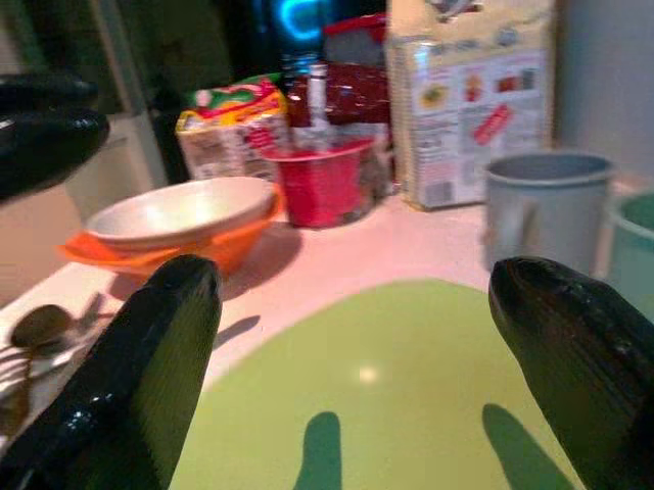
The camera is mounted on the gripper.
What depth would a depth sensor at the camera report for the spot at (x=543, y=193)?
[A] 0.251 m
[B] 0.116 m
[A]
Camera distance of the spot at (x=230, y=96)?
[A] 1.006 m
[B] 0.604 m
[B]
Please compare the spot at (x=44, y=80) and the spot at (x=445, y=210) and say which is nearer to the camera.
[A] the spot at (x=44, y=80)
[B] the spot at (x=445, y=210)
[A]
Camera distance of the spot at (x=274, y=126)?
[A] 0.523 m
[B] 0.248 m
[A]
In this picture, how far from the camera is the spot at (x=340, y=394)?
[A] 0.148 m
[B] 0.209 m
[C] 0.296 m
[B]
Measure how far the spot at (x=274, y=126) and the spot at (x=543, y=193) are from each other.
[A] 0.209 m
[B] 0.355 m
[C] 0.073 m
[D] 0.123 m
[B]
Find the depth of the spot at (x=433, y=53).
[A] 0.611 m
[B] 0.392 m
[B]
what's the real distance the spot at (x=445, y=210) to the spot at (x=340, y=394)
[A] 0.163 m
[B] 0.290 m
[B]
